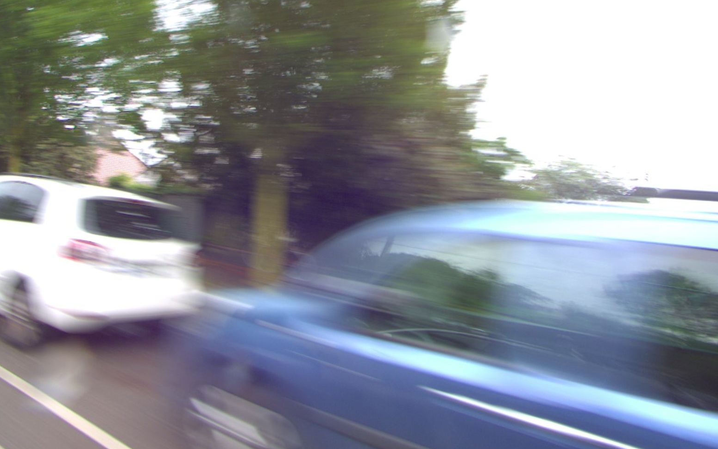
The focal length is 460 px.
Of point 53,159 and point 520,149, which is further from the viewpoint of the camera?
point 53,159

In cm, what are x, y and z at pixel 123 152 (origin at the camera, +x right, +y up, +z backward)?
(-624, 184, -1171)

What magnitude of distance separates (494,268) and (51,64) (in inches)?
367

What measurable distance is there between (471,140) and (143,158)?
8.36 meters

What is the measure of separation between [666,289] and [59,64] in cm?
1056

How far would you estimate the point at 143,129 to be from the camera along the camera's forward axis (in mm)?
11439

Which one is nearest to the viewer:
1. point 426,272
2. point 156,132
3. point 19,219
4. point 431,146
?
point 426,272

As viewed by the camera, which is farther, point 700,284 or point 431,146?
point 431,146

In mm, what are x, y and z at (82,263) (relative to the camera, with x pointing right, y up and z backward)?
(-2524, -346, -4011)

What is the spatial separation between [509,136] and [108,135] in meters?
9.34

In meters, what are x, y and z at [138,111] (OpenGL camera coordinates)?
(-5.54, 2.73, -11.11)

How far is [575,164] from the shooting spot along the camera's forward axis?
30514mm

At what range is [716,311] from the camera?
1677 mm

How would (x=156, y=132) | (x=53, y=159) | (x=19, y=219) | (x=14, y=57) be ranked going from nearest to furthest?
1. (x=19, y=219)
2. (x=14, y=57)
3. (x=156, y=132)
4. (x=53, y=159)

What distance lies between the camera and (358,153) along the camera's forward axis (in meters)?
10.1

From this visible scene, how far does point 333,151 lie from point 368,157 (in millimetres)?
775

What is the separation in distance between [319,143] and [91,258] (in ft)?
18.3

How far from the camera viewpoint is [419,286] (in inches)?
145

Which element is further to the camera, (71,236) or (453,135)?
(453,135)

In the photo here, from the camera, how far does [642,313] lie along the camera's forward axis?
1.80 m

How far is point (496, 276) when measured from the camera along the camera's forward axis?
6.30 feet

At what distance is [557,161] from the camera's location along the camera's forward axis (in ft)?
103

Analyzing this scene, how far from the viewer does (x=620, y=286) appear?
182 cm
